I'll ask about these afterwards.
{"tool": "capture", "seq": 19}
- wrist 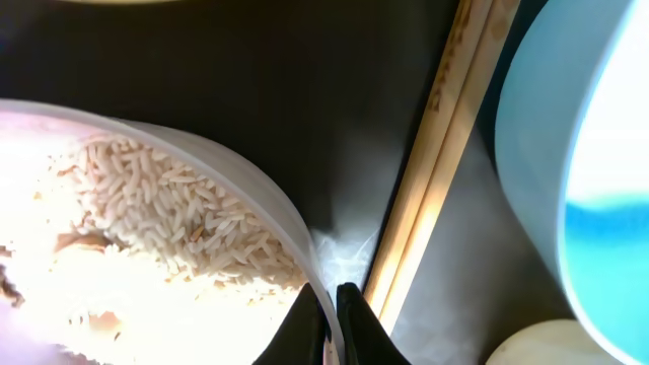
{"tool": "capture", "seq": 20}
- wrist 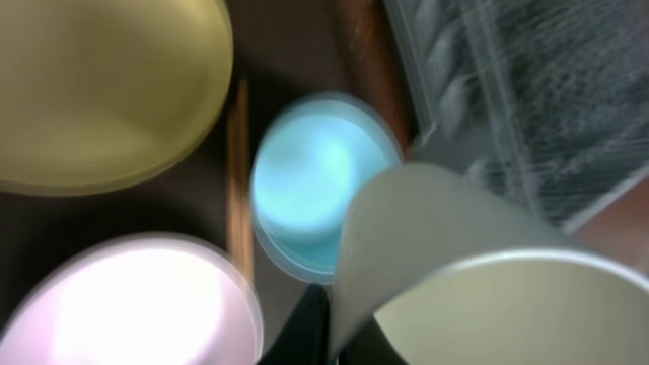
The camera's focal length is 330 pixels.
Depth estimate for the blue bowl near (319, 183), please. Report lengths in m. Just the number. 0.278
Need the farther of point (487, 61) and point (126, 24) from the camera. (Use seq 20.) point (487, 61)
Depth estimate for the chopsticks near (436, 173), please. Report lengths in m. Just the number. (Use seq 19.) 0.101
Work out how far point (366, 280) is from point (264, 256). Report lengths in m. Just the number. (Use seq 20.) 0.188
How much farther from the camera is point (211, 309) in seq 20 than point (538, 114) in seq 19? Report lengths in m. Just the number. 0.161
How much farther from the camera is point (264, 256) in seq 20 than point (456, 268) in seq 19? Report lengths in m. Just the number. 0.133
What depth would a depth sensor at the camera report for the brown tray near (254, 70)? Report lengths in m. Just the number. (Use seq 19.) 0.091
